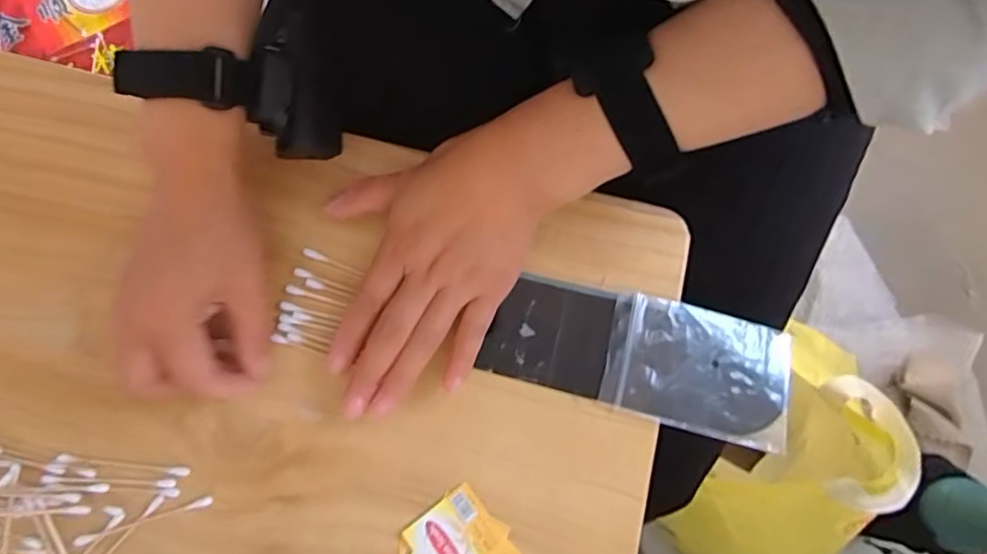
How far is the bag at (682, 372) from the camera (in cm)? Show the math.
Opposite edges: (608, 348), (789, 398)
Real size ≈ 10.4 cm
Size in the image = √((789 − 608)² + (398 − 348)²) = 188 px
Focal length ≈ 570 px
Depth = focal length × real size ÷ size in the image = 570 × 10.4 ÷ 188 = 31.5 cm
